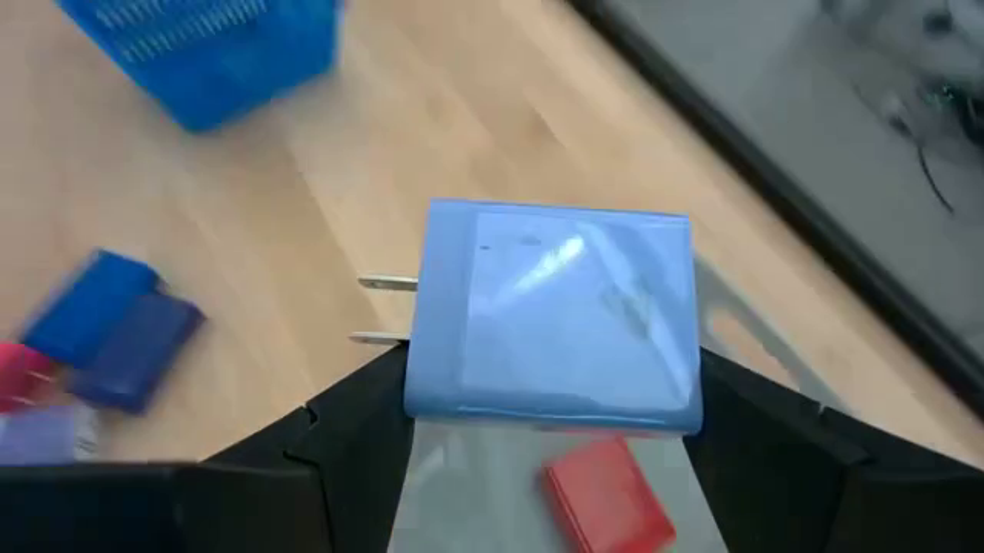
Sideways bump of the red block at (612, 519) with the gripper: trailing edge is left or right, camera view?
left

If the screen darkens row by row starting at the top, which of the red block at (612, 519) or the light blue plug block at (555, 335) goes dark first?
the light blue plug block

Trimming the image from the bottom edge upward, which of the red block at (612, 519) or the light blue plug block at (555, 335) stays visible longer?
the light blue plug block

